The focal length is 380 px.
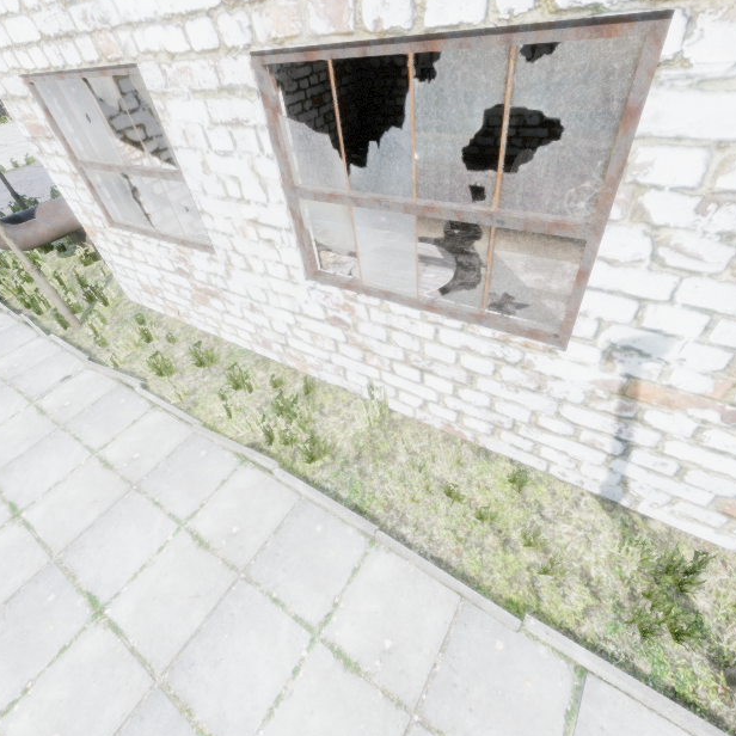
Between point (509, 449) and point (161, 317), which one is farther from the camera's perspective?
point (161, 317)

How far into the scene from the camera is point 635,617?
10.3 ft

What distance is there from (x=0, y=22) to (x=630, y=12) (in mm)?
6827

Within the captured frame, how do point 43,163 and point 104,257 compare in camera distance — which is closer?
point 43,163

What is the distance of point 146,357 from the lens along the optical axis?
20.5ft

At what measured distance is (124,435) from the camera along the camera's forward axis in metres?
5.52

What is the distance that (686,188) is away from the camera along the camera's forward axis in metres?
2.13

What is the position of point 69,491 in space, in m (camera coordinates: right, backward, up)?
(-3.80, -4.92, -1.58)

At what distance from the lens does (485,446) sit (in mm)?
4652

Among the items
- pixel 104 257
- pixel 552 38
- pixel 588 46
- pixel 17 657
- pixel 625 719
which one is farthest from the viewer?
pixel 588 46

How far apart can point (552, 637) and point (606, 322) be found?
260 centimetres

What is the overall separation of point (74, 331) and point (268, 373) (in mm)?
4628

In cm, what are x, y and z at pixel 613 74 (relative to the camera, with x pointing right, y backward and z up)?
(562, -866, 670)

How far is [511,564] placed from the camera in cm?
372

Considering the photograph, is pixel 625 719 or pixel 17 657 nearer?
pixel 625 719

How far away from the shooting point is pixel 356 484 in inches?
178

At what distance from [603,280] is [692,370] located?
932 millimetres

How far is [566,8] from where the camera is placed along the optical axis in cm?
194

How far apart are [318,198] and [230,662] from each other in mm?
4330

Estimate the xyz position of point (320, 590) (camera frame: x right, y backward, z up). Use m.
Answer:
(-0.46, -3.75, -2.18)

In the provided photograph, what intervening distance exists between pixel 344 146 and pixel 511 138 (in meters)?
4.90

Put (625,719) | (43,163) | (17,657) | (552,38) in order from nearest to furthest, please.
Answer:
1. (552,38)
2. (625,719)
3. (17,657)
4. (43,163)

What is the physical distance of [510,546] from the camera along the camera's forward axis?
3.84 m
